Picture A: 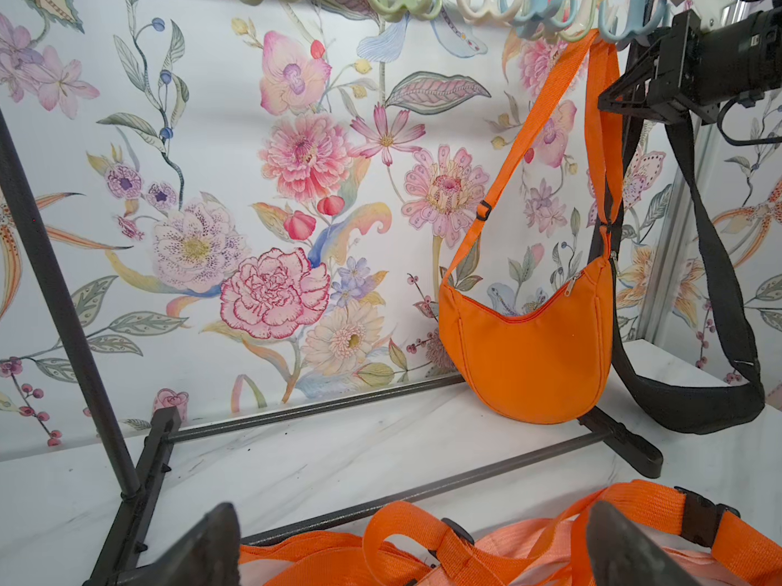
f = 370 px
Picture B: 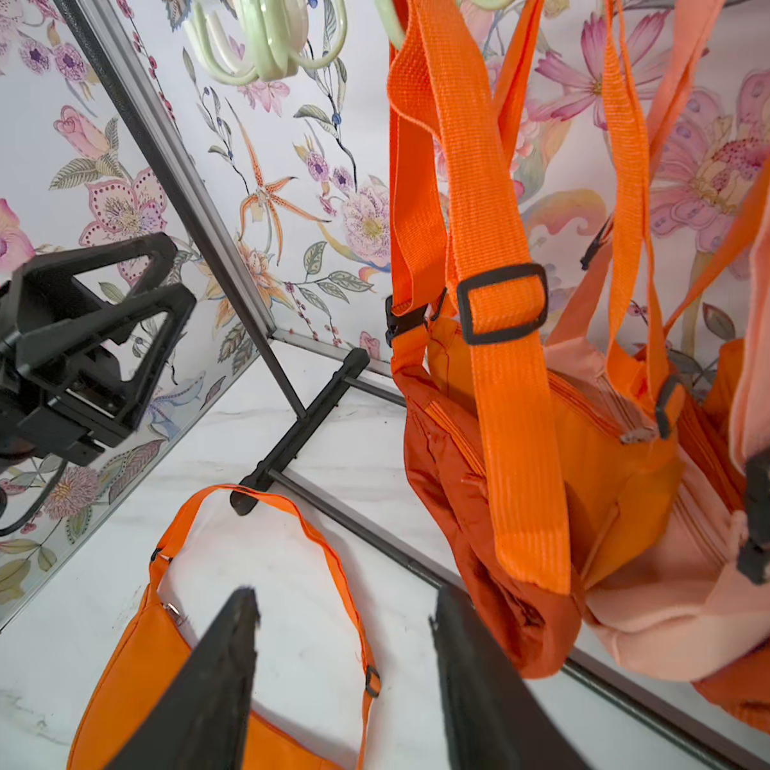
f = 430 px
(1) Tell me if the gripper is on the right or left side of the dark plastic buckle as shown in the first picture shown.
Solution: left
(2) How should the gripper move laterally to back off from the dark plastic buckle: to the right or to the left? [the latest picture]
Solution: left
